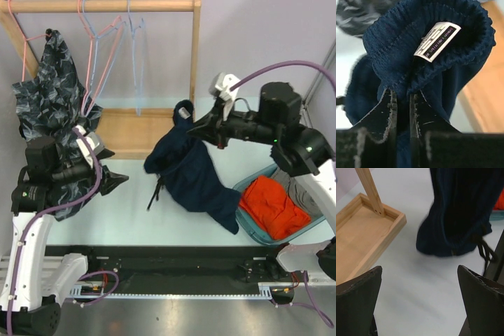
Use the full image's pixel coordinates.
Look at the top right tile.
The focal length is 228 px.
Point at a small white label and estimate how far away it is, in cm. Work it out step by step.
Pixel: (438, 40)
Opposite edges: (421, 57), (451, 23)
Span in pixels = √((451 − 421)² + (57 − 23)²) = 45 px
Real span ≈ 2.6 cm
Depth = focal length × real span ÷ span in pixels = 228 × 2.6 ÷ 45 = 13.2 cm
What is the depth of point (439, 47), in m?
0.119
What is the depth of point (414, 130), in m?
0.077
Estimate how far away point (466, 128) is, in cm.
57.2
